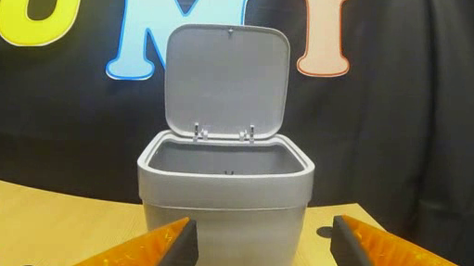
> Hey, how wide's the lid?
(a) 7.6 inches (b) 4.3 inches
a
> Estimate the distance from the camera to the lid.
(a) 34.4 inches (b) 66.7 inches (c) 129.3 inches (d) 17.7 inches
d
